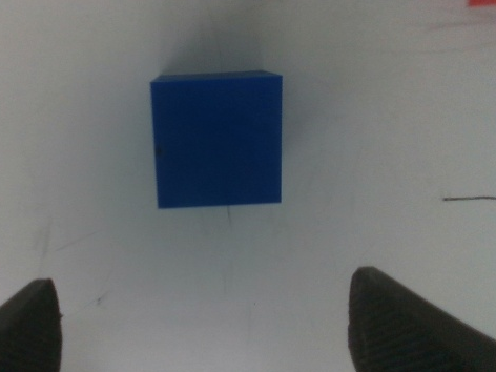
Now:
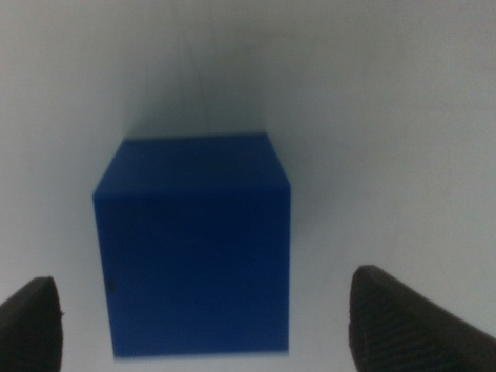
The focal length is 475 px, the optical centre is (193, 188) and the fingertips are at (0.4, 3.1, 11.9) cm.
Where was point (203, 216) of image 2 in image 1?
[222, 99]
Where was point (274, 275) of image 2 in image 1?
[270, 145]
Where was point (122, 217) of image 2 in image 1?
[169, 98]
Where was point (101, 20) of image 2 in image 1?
out of view
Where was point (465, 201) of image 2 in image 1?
[410, 121]
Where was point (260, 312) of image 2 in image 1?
[260, 171]
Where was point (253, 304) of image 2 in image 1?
[256, 165]
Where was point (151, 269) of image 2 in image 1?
[187, 137]
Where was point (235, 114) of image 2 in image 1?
[241, 56]
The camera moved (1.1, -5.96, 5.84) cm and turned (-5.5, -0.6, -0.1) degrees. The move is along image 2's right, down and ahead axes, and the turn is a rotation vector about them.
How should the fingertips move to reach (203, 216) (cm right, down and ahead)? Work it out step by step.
In image 1: (222, 99)
Lens distortion: small
With the camera's turn undone = (222, 99) rotated by (5.5, 0.6, 0.1) degrees = (228, 51)
Parallax in y = 51 − 216 = -165 px
Pixels from centre = 51 − 188 = -137 px
Depth = (focal length × move down − pixels from centre × move ahead) ÷ parallax = (475 × (-5.96) − (-137) × 5.84) ÷ (-165) = (-2831 − (-800.08)) ÷ (-165) = -2030.92 ÷ (-165) = 12.3 cm
Right of the camera = (x − centre x) × depth ÷ focal length = (203 − 193) × 12.3 ÷ 475 = 0.3 cm
Down from the camera = (y − centre y) × depth ÷ focal length = (216 − 188) × 12.3 ÷ 475 = 0.7 cm
Offset = (right, down, depth) − fingertips = (0.3, 0.7, 12.3) − (0.4, 3.1, 11.9) = (-0.1, -2.4, 0.4) cm
Between the fingers? no
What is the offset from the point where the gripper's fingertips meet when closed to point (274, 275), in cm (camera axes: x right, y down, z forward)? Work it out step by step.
In image 1: (270, 145)
Lens distortion: small
With the camera's turn undone = (270, 145) rotated by (5.5, 0.6, 0.1) degrees = (276, 99)
Parallax in y = 99 − 275 = -176 px
Pixels from centre = 99 − 188 = -89 px
Depth = (focal length × move down − pixels from centre × move ahead) ÷ parallax = (475 × (-5.96) − (-89) × 5.84) ÷ (-176) = (-2831 − (-519.76)) ÷ (-176) = -2311.24 ÷ (-176) = 13.1 cm
Right of the camera = (x − centre x) × depth ÷ focal length = (274 − 193) × 13.1 ÷ 475 = 2.2 cm
Down from the camera = (y − centre y) × depth ÷ focal length = (275 − 188) × 13.1 ÷ 475 = 2.4 cm
Offset = (right, down, depth) − fingertips = (2.2, 2.4, 13.1) − (0.4, 3.1, 11.9) = (1.8, -0.7, 1.2) cm
Between the fingers? maybe
